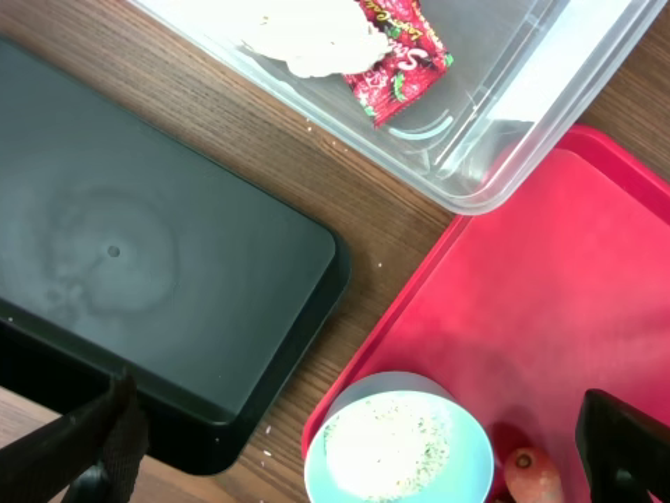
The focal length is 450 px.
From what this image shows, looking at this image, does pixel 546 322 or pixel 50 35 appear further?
pixel 546 322

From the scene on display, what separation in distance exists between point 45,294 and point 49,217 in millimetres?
52

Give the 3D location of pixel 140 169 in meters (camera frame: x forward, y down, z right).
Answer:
(0.288, -0.051, -0.120)

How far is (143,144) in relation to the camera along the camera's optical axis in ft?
0.931

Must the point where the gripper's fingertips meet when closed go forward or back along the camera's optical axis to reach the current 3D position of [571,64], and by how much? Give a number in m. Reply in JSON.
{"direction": "forward", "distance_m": 0.093}

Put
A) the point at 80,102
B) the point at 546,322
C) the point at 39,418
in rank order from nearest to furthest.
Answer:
the point at 80,102 → the point at 546,322 → the point at 39,418

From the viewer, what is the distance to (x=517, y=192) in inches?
11.25

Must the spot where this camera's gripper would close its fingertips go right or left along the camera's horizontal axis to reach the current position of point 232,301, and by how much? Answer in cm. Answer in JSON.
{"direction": "left", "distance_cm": 7.2}

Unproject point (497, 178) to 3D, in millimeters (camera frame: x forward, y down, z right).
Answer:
(189, -31, 69)

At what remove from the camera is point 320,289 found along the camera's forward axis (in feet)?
0.997

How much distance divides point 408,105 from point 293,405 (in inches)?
8.59

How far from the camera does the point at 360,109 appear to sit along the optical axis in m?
0.272

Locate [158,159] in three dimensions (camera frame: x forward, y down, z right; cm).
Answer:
(28.6, -5.6, -10.9)

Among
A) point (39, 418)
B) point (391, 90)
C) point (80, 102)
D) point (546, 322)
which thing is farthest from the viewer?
point (39, 418)

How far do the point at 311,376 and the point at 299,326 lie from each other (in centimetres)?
4.0

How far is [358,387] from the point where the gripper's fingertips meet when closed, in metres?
0.214

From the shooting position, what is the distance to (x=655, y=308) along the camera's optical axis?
11.89 inches

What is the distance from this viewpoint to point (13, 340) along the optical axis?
0.309 m

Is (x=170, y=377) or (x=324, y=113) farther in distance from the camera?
(x=170, y=377)

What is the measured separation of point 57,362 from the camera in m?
0.311

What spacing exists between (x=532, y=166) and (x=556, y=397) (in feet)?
0.706

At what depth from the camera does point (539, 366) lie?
1.032 feet

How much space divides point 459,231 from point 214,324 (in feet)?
0.576

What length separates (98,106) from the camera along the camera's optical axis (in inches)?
10.99

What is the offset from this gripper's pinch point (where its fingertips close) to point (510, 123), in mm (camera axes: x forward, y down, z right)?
(122, -97, 81)

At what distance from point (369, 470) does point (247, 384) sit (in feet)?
0.341

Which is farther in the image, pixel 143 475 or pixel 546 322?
pixel 143 475
